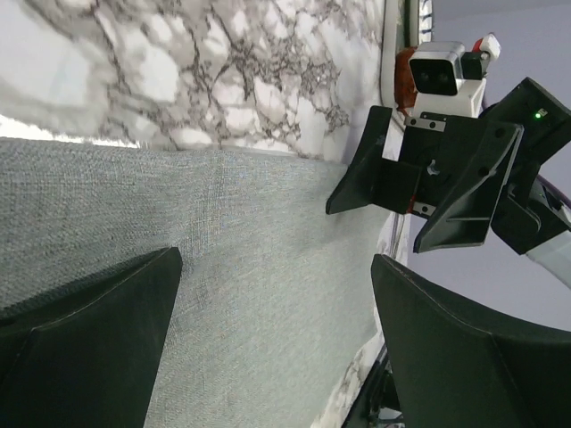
camera range to point (486, 318) (inches): 3.1
camera range to point (343, 28) (inches): 12.8
camera range to point (339, 78) (inches): 12.8
camera range to point (349, 20) (inches): 13.2
